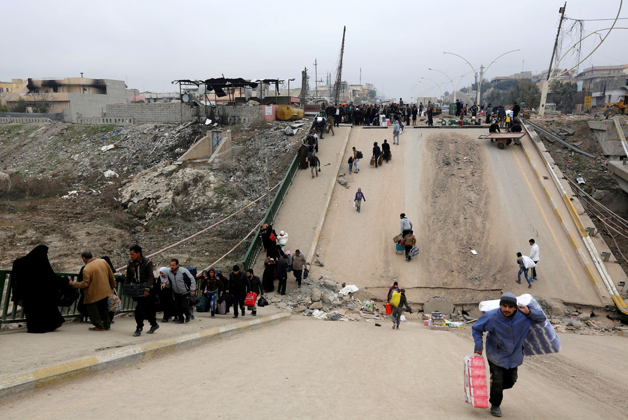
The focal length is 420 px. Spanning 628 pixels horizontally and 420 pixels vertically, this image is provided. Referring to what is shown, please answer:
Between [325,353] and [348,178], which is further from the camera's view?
[348,178]

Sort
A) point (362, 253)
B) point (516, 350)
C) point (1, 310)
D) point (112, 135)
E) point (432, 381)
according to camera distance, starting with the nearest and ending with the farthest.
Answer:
point (516, 350) → point (432, 381) → point (1, 310) → point (362, 253) → point (112, 135)

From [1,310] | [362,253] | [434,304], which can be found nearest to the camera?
[1,310]

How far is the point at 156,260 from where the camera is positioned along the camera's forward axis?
15.8 metres

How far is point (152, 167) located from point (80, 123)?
16181 millimetres

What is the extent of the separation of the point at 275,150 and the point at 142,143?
35.4ft

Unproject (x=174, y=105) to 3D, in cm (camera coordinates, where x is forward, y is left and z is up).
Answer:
(3016, 993, 744)

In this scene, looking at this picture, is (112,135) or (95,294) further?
(112,135)

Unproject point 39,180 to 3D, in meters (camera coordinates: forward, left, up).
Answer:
(23.97, 15.54, 1.64)

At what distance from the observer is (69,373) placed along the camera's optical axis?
15.0 feet

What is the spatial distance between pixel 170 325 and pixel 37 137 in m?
33.4

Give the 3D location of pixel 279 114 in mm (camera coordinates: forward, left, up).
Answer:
(27797, 2285, 6236)

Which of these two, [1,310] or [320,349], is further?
[1,310]

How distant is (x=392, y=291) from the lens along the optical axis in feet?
33.4

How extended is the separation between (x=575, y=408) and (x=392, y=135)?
67.9 feet

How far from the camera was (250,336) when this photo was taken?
308 inches

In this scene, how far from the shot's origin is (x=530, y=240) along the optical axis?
12633 millimetres

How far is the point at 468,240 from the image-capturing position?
584 inches

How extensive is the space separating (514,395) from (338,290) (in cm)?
749

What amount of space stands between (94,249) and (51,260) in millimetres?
1629

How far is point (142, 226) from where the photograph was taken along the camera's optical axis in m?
19.2

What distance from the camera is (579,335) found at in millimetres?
10281

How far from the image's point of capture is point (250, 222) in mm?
17766
